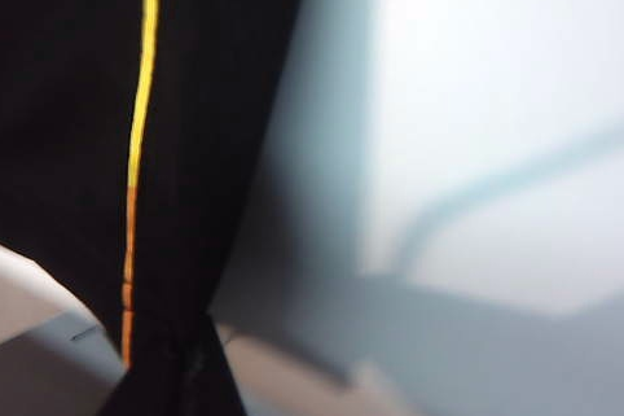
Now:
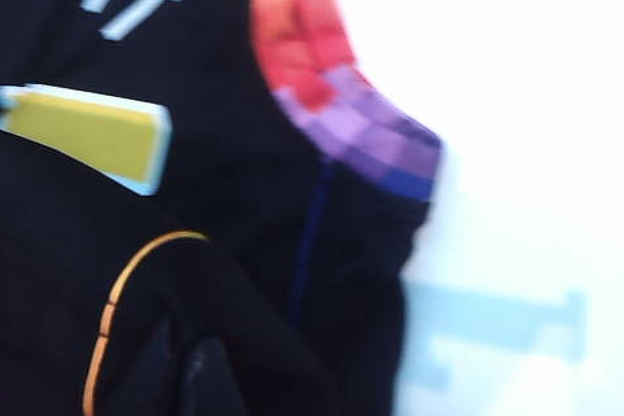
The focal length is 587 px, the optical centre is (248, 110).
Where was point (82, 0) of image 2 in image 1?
out of view
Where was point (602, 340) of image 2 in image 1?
out of view
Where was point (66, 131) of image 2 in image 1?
out of view
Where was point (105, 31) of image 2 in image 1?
out of view
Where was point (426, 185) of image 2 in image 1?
out of view
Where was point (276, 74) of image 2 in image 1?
out of view
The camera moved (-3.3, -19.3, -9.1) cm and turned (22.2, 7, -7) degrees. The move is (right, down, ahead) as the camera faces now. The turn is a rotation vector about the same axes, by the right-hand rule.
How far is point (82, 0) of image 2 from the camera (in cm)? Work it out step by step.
In image 1: out of view, so can't triangulate
Depth by eye ≈ 30.0 cm
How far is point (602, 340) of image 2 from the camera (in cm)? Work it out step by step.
In image 1: out of view, so can't triangulate
Depth by eye ≈ 18.1 cm
